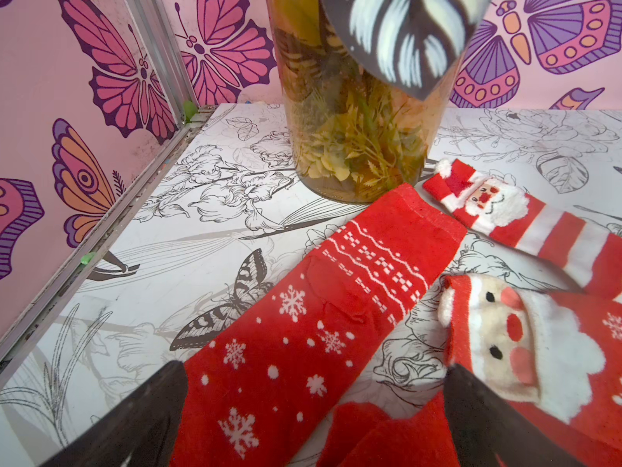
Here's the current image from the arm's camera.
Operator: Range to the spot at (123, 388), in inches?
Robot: Close to 6.6 inches.
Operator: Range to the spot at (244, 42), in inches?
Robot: Close to 14.8 inches.
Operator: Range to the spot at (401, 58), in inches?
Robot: Close to 3.6 inches.
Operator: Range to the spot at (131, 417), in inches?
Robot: Close to 2.8 inches.
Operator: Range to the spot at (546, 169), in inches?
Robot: Close to 10.5 inches.
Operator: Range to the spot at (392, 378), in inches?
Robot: Close to 6.3 inches.
